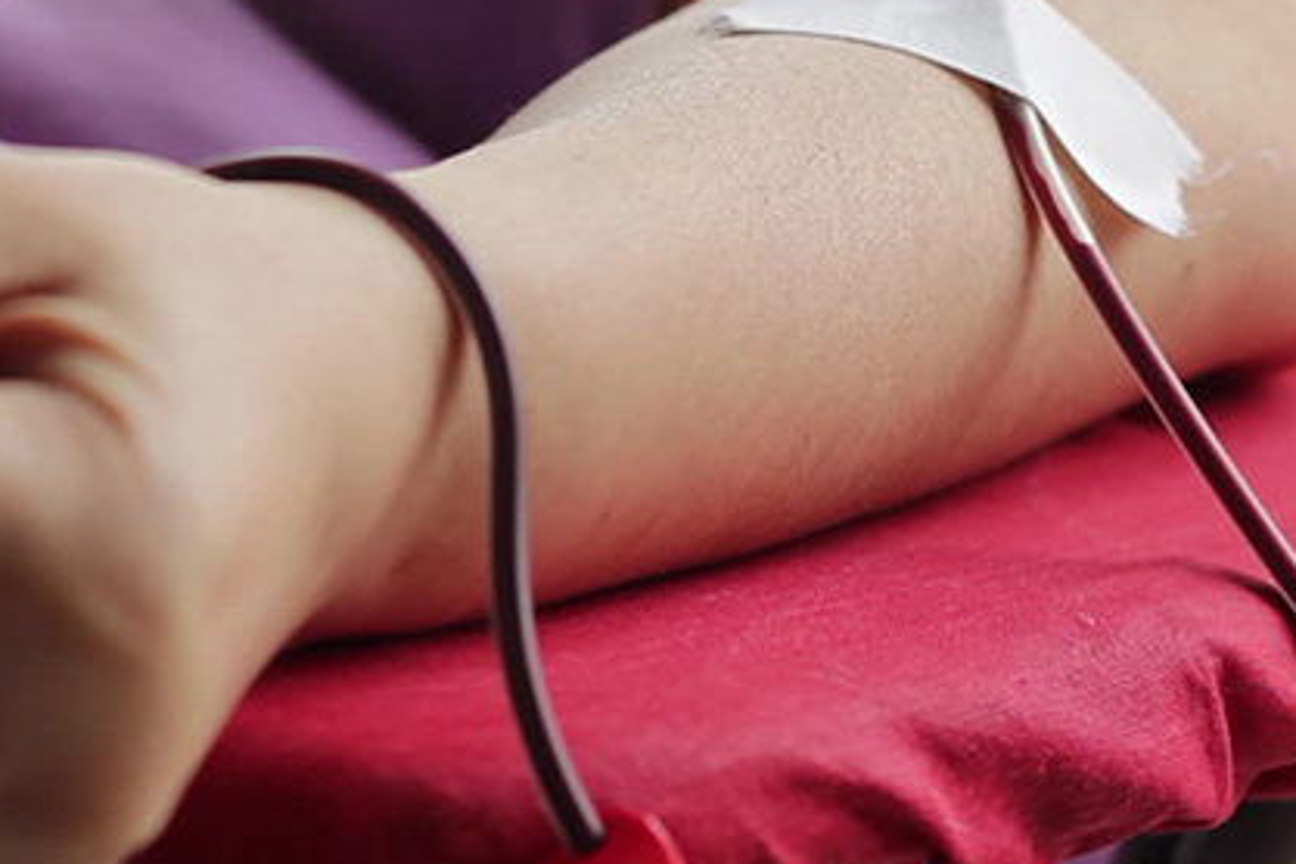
Operator: Work out how far the white medical tape is from the camera's viewpoint. Report lengths in inches.
Robot: It's 19.6 inches away.
